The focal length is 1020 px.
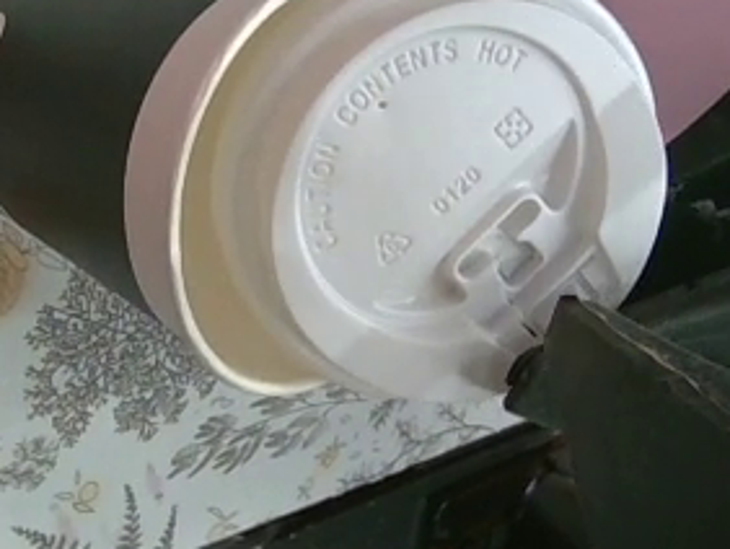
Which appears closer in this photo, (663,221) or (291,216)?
(291,216)

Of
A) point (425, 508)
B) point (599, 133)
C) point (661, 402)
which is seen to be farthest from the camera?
point (425, 508)

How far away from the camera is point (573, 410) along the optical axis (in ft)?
0.48

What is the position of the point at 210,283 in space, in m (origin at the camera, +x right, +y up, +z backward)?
(-0.026, -0.001, -0.171)

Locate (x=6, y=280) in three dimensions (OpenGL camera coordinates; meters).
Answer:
(-0.099, -0.002, -0.273)

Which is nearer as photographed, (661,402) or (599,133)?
(661,402)

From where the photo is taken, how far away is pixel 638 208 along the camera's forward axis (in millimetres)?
191

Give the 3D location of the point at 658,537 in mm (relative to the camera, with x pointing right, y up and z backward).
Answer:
(31, -28, -115)

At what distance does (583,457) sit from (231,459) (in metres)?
0.25

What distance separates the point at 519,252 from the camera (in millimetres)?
185

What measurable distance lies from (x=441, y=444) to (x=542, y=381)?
12.65 inches

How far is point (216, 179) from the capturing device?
164mm

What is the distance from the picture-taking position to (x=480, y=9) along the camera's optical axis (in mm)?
161

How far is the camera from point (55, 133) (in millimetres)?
188

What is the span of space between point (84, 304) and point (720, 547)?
23.1cm

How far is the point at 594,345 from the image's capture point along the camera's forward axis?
0.14 meters

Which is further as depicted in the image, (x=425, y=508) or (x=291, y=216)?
(x=425, y=508)

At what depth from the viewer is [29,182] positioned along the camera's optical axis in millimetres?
200

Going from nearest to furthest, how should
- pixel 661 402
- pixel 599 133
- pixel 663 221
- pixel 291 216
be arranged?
pixel 661 402 → pixel 291 216 → pixel 599 133 → pixel 663 221

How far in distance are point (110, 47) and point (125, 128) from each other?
23 millimetres

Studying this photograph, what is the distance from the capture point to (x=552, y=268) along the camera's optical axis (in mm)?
188

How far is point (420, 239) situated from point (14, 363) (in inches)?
6.27
